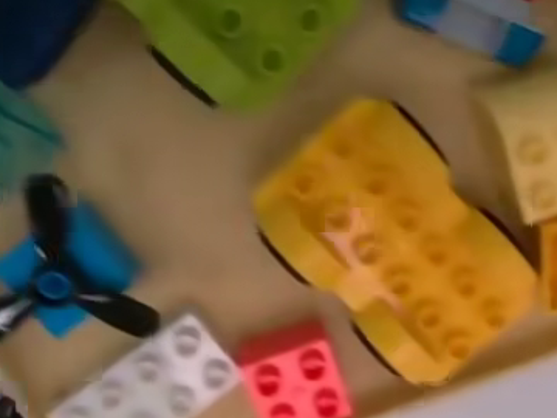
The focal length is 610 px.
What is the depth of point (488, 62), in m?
0.209
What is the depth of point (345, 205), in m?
0.192
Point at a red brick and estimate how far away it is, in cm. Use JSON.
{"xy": [297, 383], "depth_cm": 20.9}
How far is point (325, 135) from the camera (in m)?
0.188
